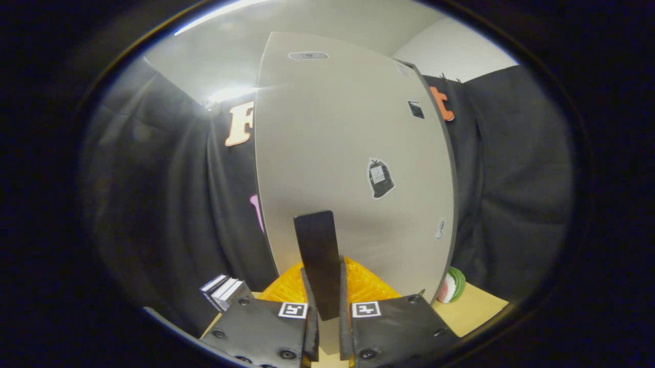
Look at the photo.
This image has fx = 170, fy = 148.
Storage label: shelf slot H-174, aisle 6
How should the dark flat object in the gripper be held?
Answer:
Gently but firmly, kept upright
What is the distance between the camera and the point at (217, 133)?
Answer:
Approximately 753 millimeters
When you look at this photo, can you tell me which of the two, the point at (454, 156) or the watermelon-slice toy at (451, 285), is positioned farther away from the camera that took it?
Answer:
The point at (454, 156)
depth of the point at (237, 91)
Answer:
Approximately 779 millimeters
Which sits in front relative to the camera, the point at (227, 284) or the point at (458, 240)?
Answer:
The point at (227, 284)
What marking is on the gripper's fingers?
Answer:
Black-and-white square markers
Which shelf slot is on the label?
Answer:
H-174
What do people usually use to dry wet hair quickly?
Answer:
A hair dryer
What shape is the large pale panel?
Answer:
Roughly rectangular
